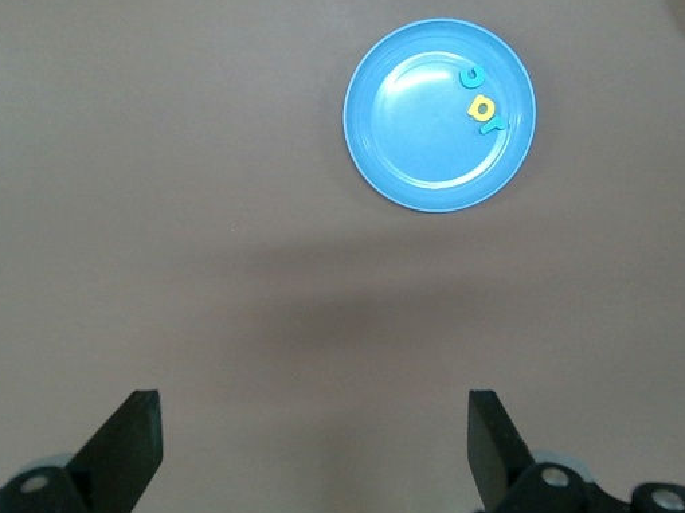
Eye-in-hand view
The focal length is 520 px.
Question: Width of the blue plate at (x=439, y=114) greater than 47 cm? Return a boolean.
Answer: False

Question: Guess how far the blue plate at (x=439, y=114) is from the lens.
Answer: 21.8 in

